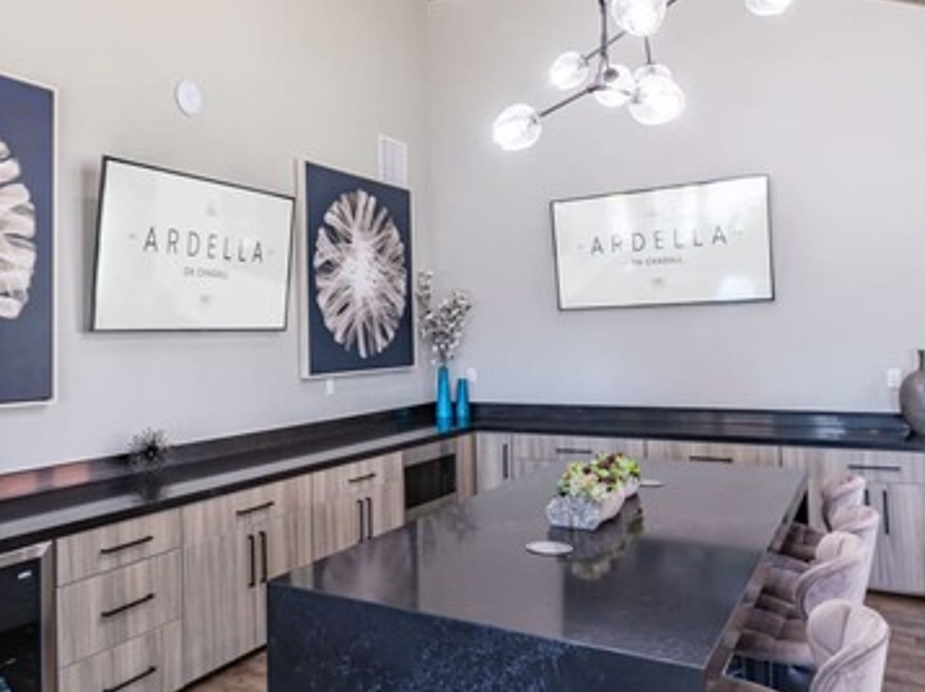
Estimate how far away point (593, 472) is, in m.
2.547
